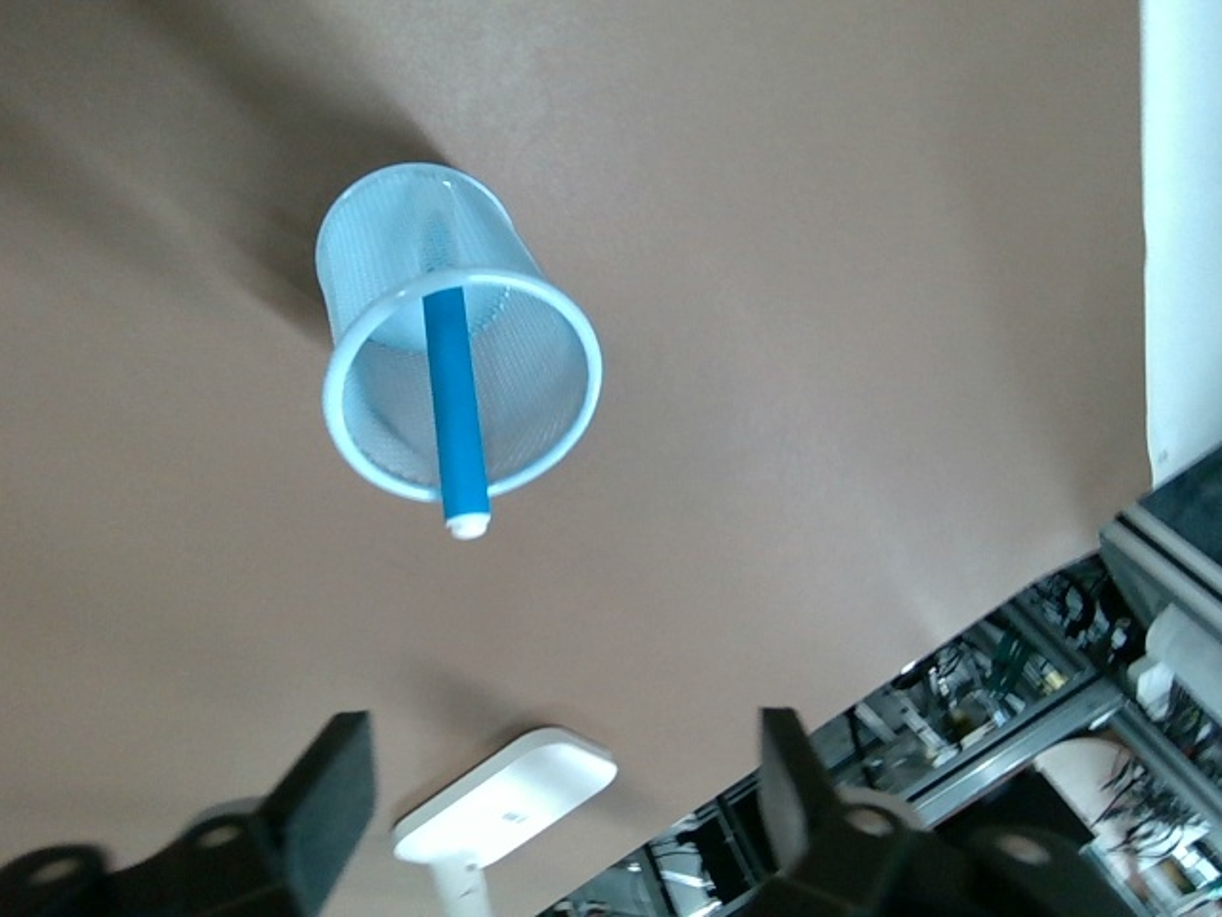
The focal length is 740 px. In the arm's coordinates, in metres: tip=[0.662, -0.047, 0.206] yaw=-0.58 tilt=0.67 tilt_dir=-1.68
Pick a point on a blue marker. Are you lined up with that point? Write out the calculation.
Blue marker: pixel (451, 413)
Where the gripper would land if lowered straight down: (461, 428)
Offset right in the picture ≈ -0.002 m
Offset up in the picture ≈ 0.003 m
Picture right, in the arm's axes = (cos(yaw), sin(yaw)) = (cos(-0.58), sin(-0.58)) = (0.836, -0.548)
Picture up, in the arm's axes = (-sin(yaw), cos(yaw)) = (0.548, 0.836)
Move = offset right · picture right + offset up · picture up = -0.002 · (0.836, -0.548) + 0.003 · (0.548, 0.836) = (0.000, 0.004) m
Target = tip + move = (0.662, -0.047) + (0.000, 0.004) = (0.662, -0.043) m
Distance to move = √(0.000² + 0.004²) = 0.004 m
Lined up (within 0.02 m)? 0.004 < 0.02, so yes
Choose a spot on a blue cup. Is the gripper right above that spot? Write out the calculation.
Blue cup: pixel (388, 239)
Where the gripper would land if lowered straight down: (461, 428)
Offset right in the picture ≈ -0.009 m
Offset up in the picture ≈ 0.050 m
Picture right, in the arm's axes = (cos(yaw), sin(yaw)) = (cos(-0.58), sin(-0.58)) = (0.836, -0.548)
Picture up, in the arm's axes = (-sin(yaw), cos(yaw)) = (0.548, 0.836)
Move = offset right · picture right + offset up · picture up = -0.009 · (0.836, -0.548) + 0.050 · (0.548, 0.836) = (0.020, 0.047) m
Target = tip + move = (0.662, -0.047) + (0.020, 0.047) = (0.682, 0.000) m
Distance to move = √(0.020² + 0.047²) = 0.051 m
Lined up (within 0.02 m)? 0.051 ≥ 0.02, so no
